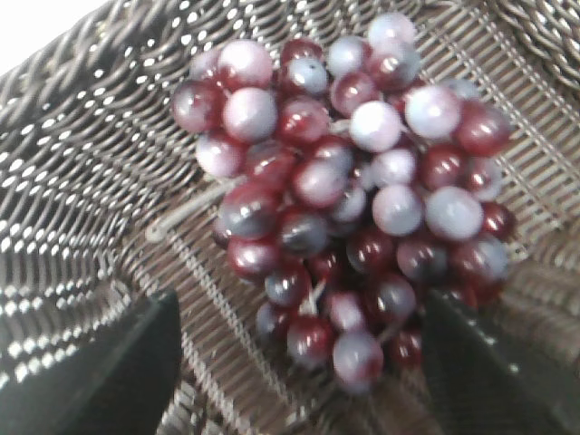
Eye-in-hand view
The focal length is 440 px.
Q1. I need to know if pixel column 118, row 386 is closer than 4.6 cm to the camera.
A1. No

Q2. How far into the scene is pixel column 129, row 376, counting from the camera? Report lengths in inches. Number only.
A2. 3.5

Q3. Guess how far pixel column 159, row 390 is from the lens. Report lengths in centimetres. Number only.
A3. 10.4

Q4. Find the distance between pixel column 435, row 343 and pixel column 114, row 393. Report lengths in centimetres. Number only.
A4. 7.2

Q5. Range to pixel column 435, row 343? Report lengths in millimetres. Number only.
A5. 109

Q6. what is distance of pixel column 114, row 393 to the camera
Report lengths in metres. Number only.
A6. 0.082

